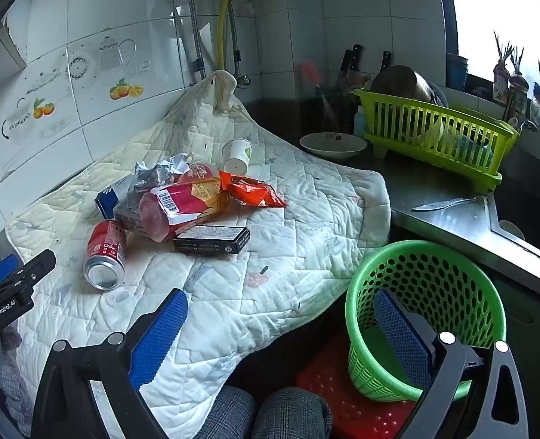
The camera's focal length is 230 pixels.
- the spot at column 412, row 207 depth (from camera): 365 mm
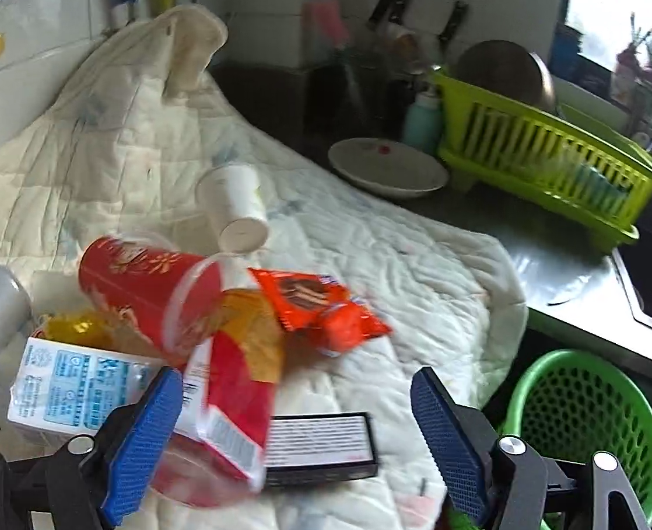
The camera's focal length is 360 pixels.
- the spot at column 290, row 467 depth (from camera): 190 mm
